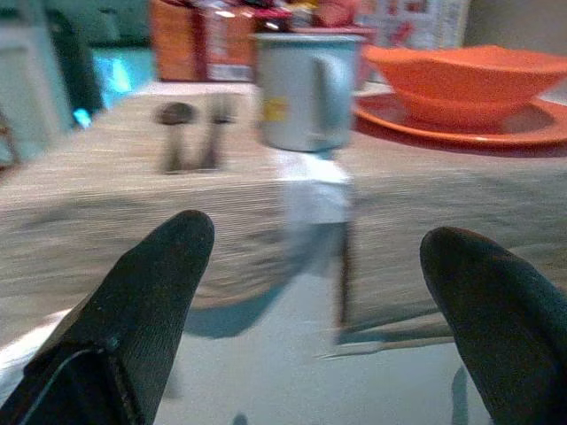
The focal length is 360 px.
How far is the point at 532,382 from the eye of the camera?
0.200 ft

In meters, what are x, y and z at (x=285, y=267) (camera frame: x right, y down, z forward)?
(-0.002, 0.044, 0.276)

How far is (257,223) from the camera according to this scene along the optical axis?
245 millimetres

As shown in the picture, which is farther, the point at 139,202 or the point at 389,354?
the point at 389,354

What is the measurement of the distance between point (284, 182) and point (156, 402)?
0.587ft

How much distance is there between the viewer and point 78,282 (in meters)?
0.247

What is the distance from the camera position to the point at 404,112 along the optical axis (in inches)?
14.28

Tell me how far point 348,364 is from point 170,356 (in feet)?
1.074

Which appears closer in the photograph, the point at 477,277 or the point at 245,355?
the point at 477,277

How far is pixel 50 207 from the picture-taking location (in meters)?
0.219

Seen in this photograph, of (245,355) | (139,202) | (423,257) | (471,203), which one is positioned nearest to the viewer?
(423,257)

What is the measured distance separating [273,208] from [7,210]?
163mm

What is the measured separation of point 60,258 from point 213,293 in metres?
0.104

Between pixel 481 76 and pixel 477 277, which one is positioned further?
pixel 481 76

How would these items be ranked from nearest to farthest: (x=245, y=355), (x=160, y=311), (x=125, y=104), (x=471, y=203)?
(x=160, y=311), (x=471, y=203), (x=245, y=355), (x=125, y=104)

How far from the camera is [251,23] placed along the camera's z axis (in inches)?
21.69

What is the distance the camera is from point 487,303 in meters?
0.073

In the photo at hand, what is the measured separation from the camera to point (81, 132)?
0.328 m

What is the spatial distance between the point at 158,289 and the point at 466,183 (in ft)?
0.790

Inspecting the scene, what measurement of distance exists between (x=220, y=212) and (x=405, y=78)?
0.649ft

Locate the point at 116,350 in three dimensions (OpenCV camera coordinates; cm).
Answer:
(-2.7, 2.2, 5.6)

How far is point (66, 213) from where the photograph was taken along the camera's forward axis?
0.729ft

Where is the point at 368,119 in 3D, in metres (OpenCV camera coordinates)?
(0.072, -0.081, 0.319)
